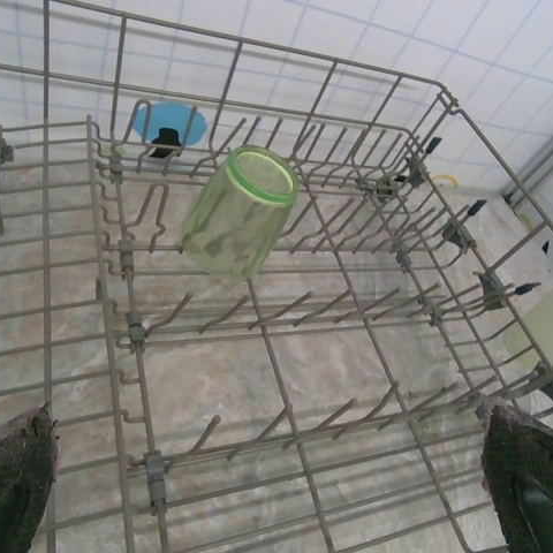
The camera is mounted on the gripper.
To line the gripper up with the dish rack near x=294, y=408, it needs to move 24 millimetres to the right.
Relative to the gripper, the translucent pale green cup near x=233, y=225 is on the left.
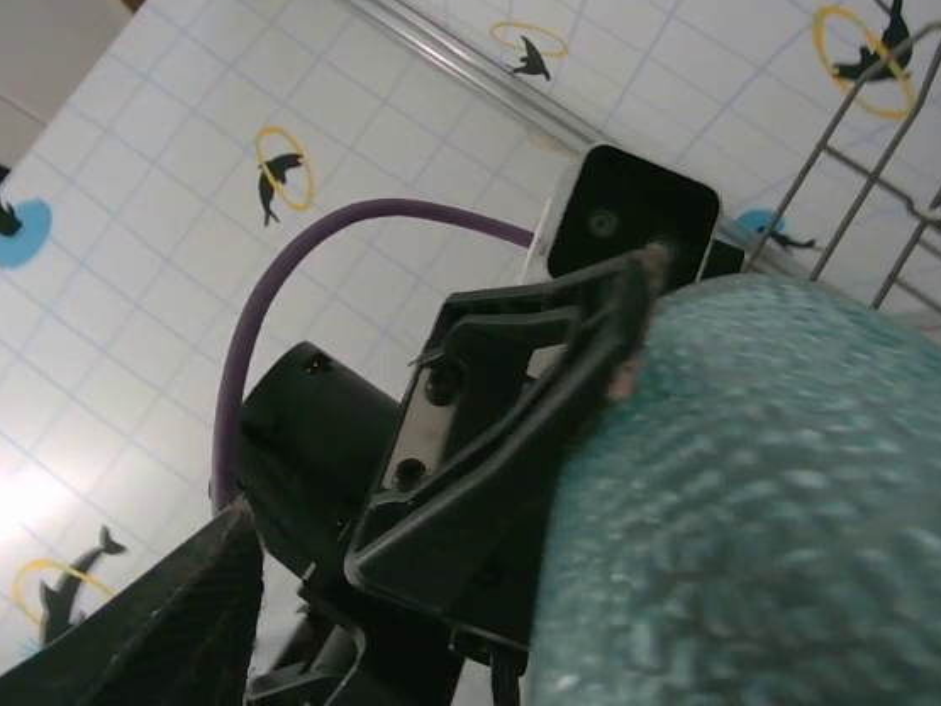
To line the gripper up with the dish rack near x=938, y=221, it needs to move 305 millimetres to the right.
